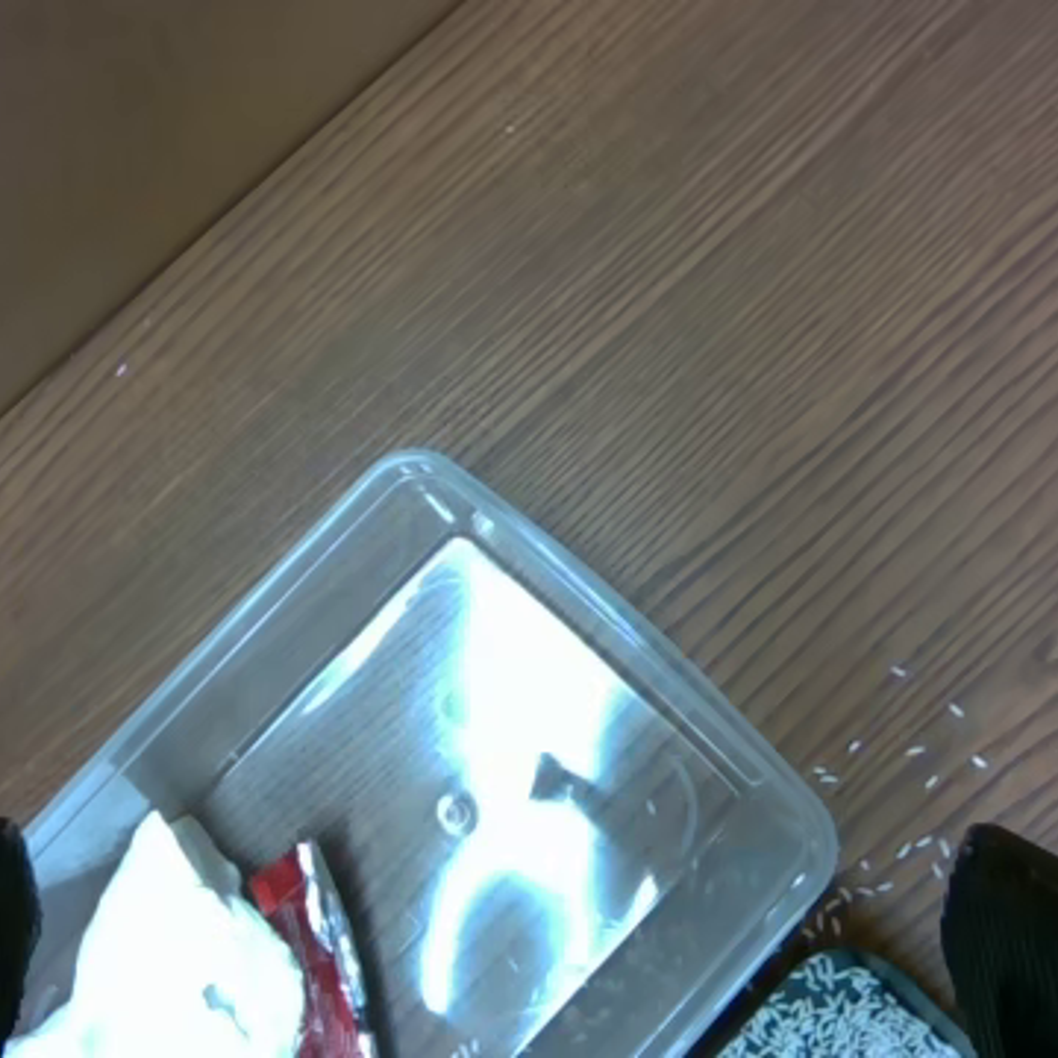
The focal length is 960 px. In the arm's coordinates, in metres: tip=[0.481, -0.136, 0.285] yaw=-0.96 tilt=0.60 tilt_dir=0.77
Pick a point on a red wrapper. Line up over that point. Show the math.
Red wrapper: pixel (295, 894)
Where the gripper would land: (569, 733)
Error right in the image ≈ -0.101 m
Error up in the image ≈ -0.059 m
Image right, in the arm's axes = (cos(yaw), sin(yaw)) = (cos(-0.96), sin(-0.96)) = (0.574, -0.819)
Image up, in the arm's axes = (-sin(yaw), cos(yaw)) = (0.819, 0.574)
Move = error right × image right + error up × image up = -0.101 × (0.574, -0.819) + (-0.059) × (0.819, 0.574) = (-0.106, 0.049) m
New position = tip + move = (0.481, -0.136) + (-0.106, 0.049) = (0.375, -0.087) m
Distance to move = √((-0.106)² + 0.049²) = 0.117 m
Lined up to begin with (within 0.02 m)? 0.117 ≥ 0.02, so no
